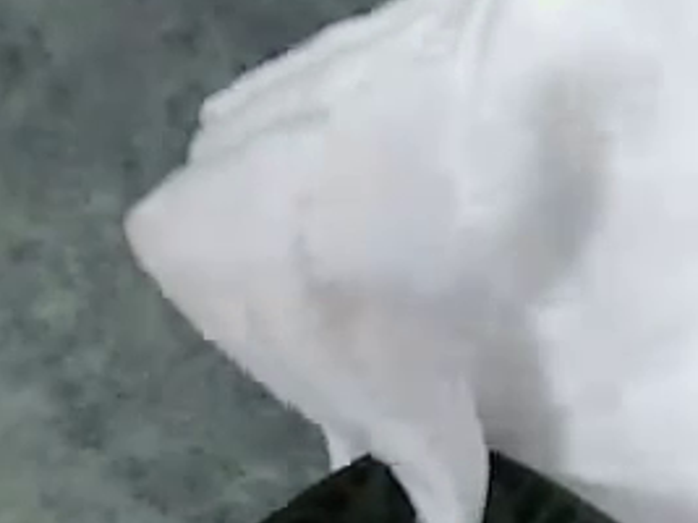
Seen from the camera, of the spot at <341, 194> and the spot at <79, 422> the further one is the spot at <79, 422>.
In this image, the depth of the spot at <273, 176> is roughly 10.7 cm.
Ranking the spot at <158, 508> and the spot at <48, 145> by depth, the farther comes out as the spot at <158, 508>.
The spot at <550, 466> is at a depth of 11.8 cm.
The spot at <644, 27> sits 9.4 cm from the camera.
